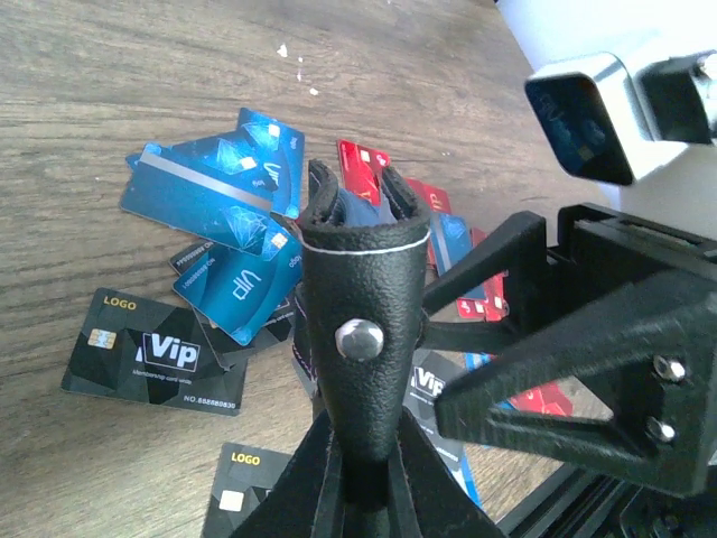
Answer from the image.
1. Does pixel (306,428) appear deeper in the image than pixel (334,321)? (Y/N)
Y
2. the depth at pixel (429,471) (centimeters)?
About 6.4 cm
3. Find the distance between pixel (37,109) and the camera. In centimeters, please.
About 24.6 cm
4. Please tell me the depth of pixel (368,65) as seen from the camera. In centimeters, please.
About 45.1 cm
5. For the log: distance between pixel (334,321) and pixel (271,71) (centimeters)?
About 36.0 cm
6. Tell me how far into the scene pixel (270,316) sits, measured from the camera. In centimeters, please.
About 27.2 cm
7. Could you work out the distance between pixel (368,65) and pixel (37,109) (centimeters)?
About 30.4 cm
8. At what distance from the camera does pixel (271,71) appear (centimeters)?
About 36.7 cm
